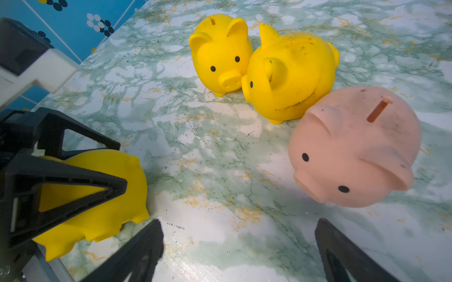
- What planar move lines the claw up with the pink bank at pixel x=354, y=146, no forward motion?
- right 9.1 centimeters and up 2.8 centimeters
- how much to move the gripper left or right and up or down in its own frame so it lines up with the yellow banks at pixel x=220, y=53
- left 2.2 centimeters and up 8.8 centimeters
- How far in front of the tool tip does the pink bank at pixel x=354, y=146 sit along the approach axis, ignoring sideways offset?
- roughly 4.3 centimeters
